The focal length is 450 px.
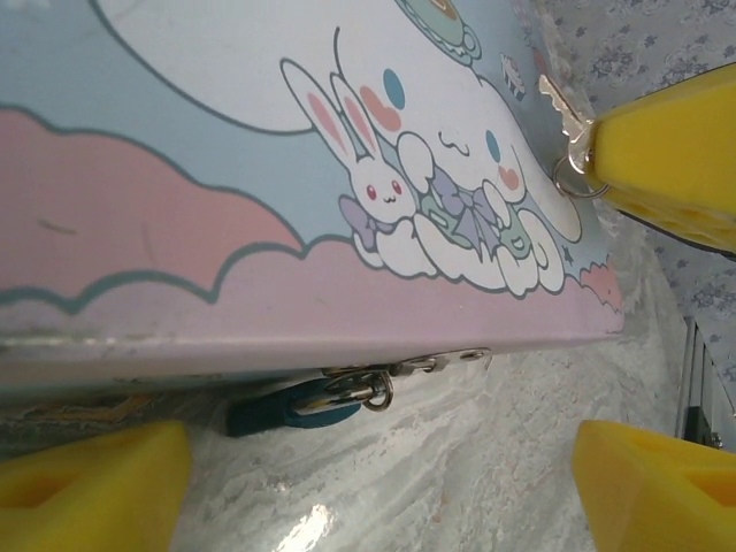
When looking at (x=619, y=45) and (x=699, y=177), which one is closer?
(x=699, y=177)

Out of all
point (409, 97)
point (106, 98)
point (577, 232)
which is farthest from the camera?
point (577, 232)

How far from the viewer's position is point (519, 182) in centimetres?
10.7

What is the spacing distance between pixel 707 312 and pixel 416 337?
71.4 cm

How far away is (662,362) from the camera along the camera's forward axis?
44.1 cm

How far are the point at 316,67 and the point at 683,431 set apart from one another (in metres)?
0.50

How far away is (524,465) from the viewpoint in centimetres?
21.1

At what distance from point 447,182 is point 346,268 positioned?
35mm

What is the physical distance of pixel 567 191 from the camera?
0.13 meters

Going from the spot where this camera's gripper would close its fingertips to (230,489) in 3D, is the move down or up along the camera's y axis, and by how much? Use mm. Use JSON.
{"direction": "down", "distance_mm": 18}

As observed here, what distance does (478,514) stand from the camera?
17.7 cm

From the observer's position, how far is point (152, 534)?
81 millimetres

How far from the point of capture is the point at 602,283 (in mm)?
132

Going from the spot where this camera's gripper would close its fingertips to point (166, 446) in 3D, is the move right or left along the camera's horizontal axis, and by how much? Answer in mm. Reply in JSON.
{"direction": "left", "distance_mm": 40}

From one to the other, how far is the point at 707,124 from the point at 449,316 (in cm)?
8.5

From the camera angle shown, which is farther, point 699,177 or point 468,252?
point 699,177

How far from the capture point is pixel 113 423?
99 millimetres

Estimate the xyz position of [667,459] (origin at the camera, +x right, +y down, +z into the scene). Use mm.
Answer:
(47, 29, 72)

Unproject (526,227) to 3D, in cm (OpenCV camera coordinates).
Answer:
(3.5, -1.1, 10.3)

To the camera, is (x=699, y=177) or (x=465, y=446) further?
(x=465, y=446)

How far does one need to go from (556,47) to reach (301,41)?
0.56 metres

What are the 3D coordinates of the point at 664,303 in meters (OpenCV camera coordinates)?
(0.341, 0.031, 0.525)

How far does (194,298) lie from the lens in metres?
0.04

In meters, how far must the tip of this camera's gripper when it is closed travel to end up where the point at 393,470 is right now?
0.07

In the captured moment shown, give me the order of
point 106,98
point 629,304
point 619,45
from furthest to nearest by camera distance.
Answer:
1. point 619,45
2. point 629,304
3. point 106,98

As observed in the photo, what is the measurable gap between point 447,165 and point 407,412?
0.11 meters

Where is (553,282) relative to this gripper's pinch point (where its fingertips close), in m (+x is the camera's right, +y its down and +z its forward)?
(0.041, -0.034, 0.012)
